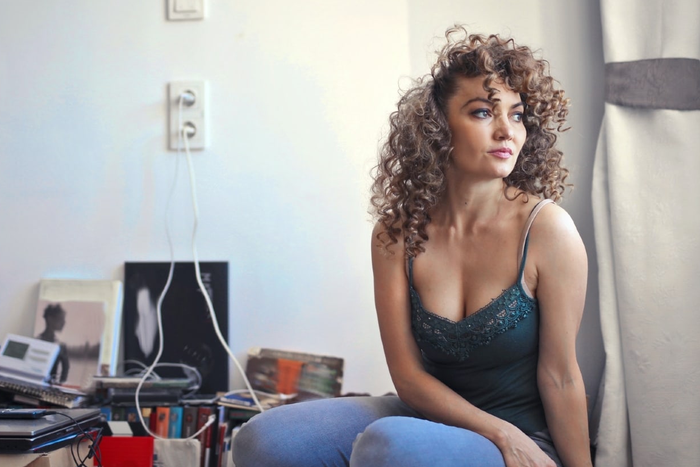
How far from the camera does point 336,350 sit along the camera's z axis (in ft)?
6.55

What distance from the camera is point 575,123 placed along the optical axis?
1.98 metres

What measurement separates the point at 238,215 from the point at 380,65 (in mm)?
603

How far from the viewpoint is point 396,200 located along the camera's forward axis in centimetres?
140

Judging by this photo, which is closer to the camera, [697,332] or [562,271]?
[562,271]

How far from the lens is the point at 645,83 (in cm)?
180

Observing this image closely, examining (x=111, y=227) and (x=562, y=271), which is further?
(x=111, y=227)

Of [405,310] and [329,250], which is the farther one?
[329,250]

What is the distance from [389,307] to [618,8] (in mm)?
1060

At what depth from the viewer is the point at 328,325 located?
2.01m

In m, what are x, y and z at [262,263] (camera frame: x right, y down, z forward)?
(-0.26, 0.09, 2.04)

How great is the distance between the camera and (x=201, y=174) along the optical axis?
206 centimetres

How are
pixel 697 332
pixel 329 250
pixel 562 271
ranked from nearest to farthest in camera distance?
pixel 562 271 → pixel 697 332 → pixel 329 250

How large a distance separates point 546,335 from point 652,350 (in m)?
0.60

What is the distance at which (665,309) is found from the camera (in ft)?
5.60

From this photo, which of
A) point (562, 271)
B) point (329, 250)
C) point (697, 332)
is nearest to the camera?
point (562, 271)

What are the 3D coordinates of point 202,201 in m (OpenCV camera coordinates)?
(-0.44, -0.10, 2.06)

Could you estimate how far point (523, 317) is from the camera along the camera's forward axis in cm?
125

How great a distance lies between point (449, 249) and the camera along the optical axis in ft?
4.47

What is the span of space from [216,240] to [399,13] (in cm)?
85

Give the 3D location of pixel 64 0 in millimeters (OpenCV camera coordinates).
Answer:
(-870, -710, 2110)

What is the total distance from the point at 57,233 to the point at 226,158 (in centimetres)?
56

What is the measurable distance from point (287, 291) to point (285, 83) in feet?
2.00
